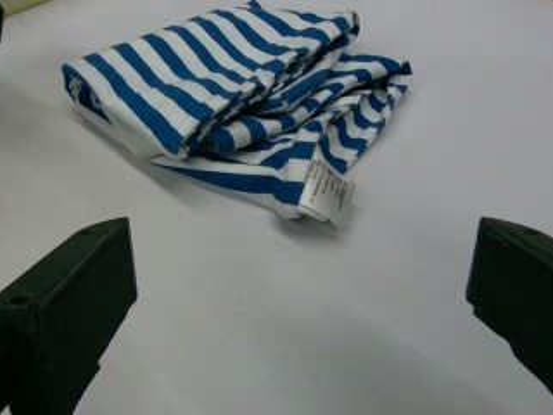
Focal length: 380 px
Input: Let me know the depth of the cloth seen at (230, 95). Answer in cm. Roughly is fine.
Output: 19 cm
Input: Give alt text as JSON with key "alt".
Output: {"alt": "A folded blue and white striped cloth with a white label on a pale surface, between two dark gripper fingers"}
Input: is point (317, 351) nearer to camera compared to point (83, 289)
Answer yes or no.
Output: No
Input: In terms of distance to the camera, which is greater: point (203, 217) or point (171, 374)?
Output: Point (203, 217)
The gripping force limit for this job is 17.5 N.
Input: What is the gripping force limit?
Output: The gripping force limit is 17.5 N.
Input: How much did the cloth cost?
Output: Can't tell from the photo.
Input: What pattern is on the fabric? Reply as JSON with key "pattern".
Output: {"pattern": "stripes"}
